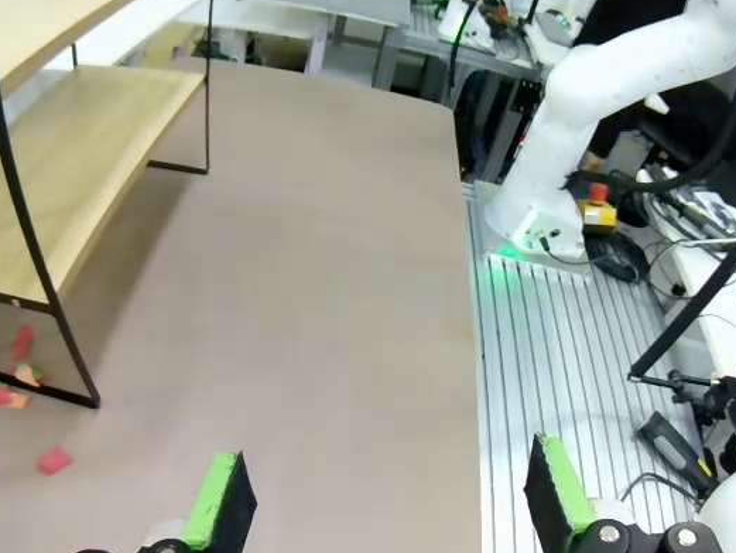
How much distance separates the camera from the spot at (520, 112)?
Close to 2013 mm.
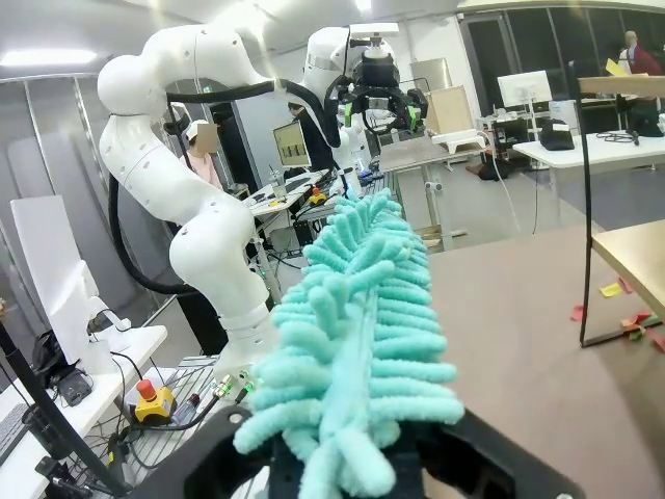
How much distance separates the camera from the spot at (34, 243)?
Close to 629 mm.
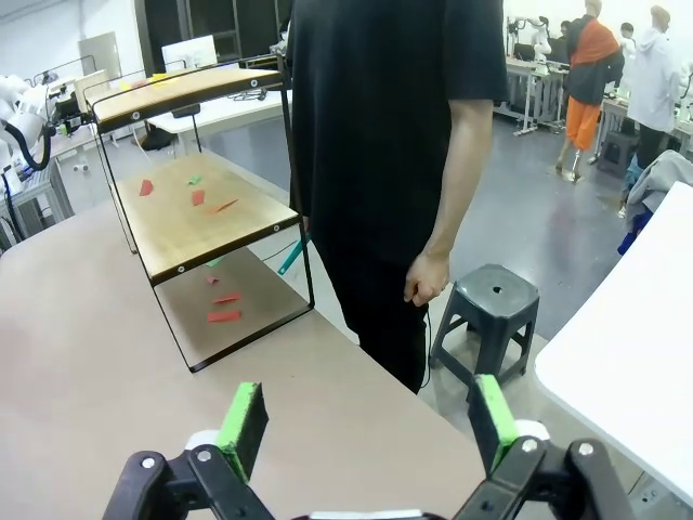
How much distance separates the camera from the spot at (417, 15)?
Close to 435 mm.
